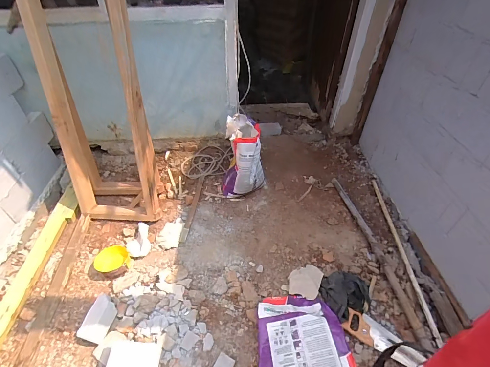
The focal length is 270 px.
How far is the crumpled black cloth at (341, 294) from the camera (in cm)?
139.5
